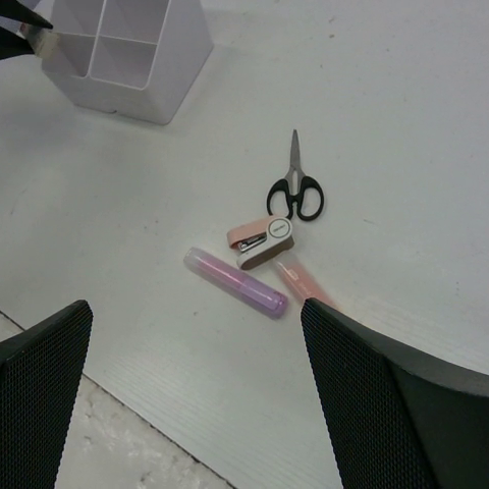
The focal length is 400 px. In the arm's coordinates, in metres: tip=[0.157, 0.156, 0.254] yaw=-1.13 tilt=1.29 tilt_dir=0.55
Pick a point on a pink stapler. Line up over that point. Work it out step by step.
Pink stapler: pixel (258, 239)
Spot straight below the gripper: (292, 368)
Gap right in the image ≈ -0.021 m
Gap up in the image ≈ 0.123 m
Image right, in the arm's axes = (cos(yaw), sin(yaw)) = (cos(-1.13), sin(-1.13)) = (0.427, -0.904)
Image up, in the arm's axes = (-sin(yaw), cos(yaw)) = (0.904, 0.427)
Move = gap right × image right + gap up × image up = -0.021 × (0.427, -0.904) + 0.123 × (0.904, 0.427) = (0.102, 0.072) m
Target = tip + move = (0.157, 0.156) + (0.102, 0.072) = (0.259, 0.228) m
Length of the move = √(0.102² + 0.072²) = 0.125 m
Lined up already (within 0.02 m)? 0.125 ≥ 0.02, so no
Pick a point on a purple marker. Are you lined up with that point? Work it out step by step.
Purple marker: pixel (254, 292)
Spot straight below the gripper: (292, 368)
Gap right in the image ≈ -0.028 m
Gap up in the image ≈ 0.070 m
Image right, in the arm's axes = (cos(yaw), sin(yaw)) = (cos(-1.13), sin(-1.13)) = (0.427, -0.904)
Image up, in the arm's axes = (-sin(yaw), cos(yaw)) = (0.904, 0.427)
Move = gap right × image right + gap up × image up = -0.028 × (0.427, -0.904) + 0.070 × (0.904, 0.427) = (0.051, 0.055) m
Target = tip + move = (0.157, 0.156) + (0.051, 0.055) = (0.208, 0.211) m
Length of the move = √(0.051² + 0.055²) = 0.075 m
Lined up (within 0.02 m)? 0.075 ≥ 0.02, so no
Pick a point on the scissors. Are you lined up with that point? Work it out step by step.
Scissors: pixel (283, 185)
Spot straight below the gripper: (292, 368)
Gap right in the image ≈ 0.007 m (as if seen from straight overhead; perspective puts the point's pixel left of the landing spot)
Gap up in the image ≈ 0.189 m
Image right, in the arm's axes = (cos(yaw), sin(yaw)) = (cos(-1.13), sin(-1.13)) = (0.427, -0.904)
Image up, in the arm's axes = (-sin(yaw), cos(yaw)) = (0.904, 0.427)
Move = gap right × image right + gap up × image up = 0.007 × (0.427, -0.904) + 0.189 × (0.904, 0.427) = (0.174, 0.074) m
Target = tip + move = (0.157, 0.156) + (0.174, 0.074) = (0.331, 0.230) m
Length of the move = √(0.174² + 0.074²) = 0.189 m
Lined up (within 0.02 m)? 0.189 ≥ 0.02, so no
